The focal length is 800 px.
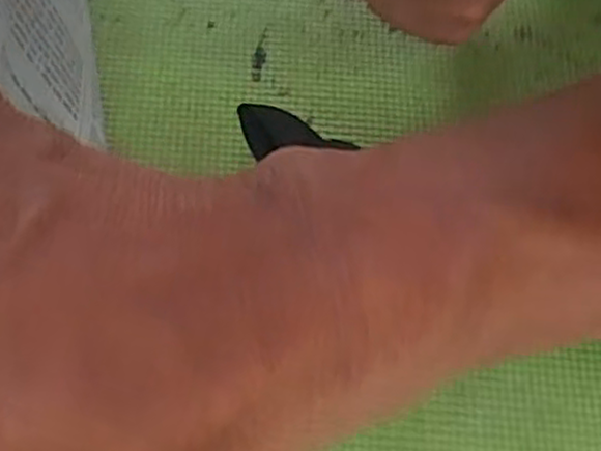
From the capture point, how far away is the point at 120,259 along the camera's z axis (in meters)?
0.139

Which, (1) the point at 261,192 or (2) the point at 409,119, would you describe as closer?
(1) the point at 261,192

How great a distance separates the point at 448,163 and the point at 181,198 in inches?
2.36

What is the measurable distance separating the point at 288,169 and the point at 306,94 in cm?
23.2

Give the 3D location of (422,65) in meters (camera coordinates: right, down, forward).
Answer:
(0.061, -0.080, 0.406)

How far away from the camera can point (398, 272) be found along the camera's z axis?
0.508ft

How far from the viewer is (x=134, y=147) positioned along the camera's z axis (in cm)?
36.6

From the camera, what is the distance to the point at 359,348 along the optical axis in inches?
5.93

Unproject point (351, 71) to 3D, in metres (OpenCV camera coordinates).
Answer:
(0.026, -0.077, 0.400)

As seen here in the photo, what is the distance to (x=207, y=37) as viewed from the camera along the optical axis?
39.5cm

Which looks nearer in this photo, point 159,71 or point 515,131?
point 515,131

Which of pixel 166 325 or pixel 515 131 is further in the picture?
pixel 515 131

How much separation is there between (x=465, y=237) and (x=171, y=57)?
26.0 cm

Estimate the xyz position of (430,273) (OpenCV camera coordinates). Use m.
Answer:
(0.024, 0.009, 0.157)

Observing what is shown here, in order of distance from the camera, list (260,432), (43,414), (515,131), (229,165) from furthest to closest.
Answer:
(229,165)
(515,131)
(260,432)
(43,414)

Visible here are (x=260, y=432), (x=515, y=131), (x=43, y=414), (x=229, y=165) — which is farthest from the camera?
(x=229, y=165)

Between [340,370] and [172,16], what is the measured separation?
0.289 meters

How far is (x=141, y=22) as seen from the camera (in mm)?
392

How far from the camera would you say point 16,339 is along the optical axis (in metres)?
0.123

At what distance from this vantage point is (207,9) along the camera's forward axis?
40.0cm

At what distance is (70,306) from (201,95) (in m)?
0.265

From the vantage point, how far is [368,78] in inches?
15.75

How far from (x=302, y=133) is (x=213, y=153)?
1.85 inches
